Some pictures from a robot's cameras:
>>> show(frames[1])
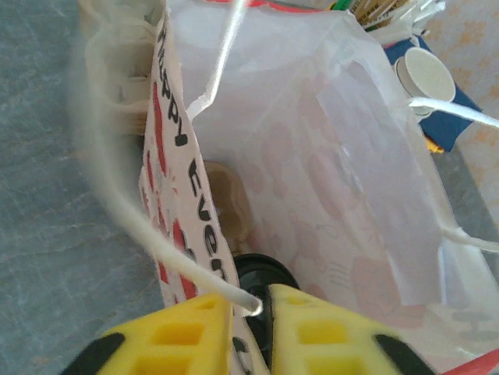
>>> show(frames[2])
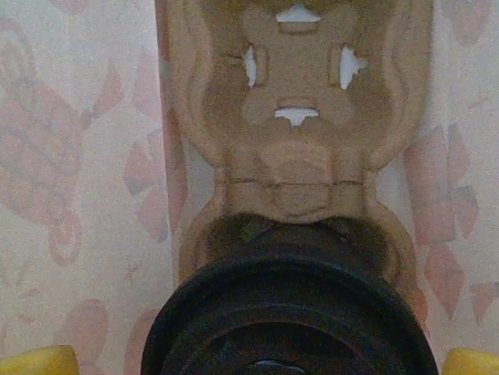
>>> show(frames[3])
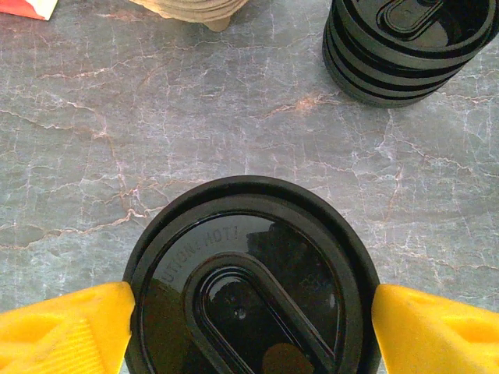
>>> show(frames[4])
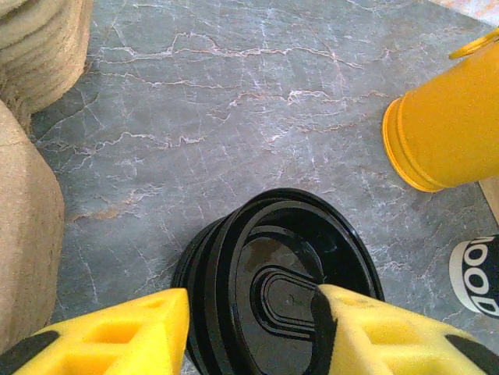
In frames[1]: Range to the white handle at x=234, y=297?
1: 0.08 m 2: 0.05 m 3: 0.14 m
1
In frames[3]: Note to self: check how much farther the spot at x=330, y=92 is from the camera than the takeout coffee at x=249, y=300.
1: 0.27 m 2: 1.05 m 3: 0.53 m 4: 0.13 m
4
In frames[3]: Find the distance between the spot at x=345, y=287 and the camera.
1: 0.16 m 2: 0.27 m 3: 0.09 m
3
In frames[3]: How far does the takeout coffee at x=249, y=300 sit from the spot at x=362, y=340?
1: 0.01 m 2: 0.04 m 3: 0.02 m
2
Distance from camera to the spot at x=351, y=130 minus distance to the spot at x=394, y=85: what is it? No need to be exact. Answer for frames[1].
0.03 m
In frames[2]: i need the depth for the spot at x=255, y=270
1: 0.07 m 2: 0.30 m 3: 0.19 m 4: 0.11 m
4
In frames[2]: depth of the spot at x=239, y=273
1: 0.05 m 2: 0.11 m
2
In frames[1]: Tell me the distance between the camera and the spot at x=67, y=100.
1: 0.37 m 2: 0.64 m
1
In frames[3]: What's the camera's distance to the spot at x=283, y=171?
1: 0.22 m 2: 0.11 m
1
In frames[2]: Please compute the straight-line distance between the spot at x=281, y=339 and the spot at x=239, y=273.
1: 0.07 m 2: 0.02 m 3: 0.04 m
2
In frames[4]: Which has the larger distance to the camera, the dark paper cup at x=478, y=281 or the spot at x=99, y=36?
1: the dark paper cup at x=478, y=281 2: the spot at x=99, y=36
1
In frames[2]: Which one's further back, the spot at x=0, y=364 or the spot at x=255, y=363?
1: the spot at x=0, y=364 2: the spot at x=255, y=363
2
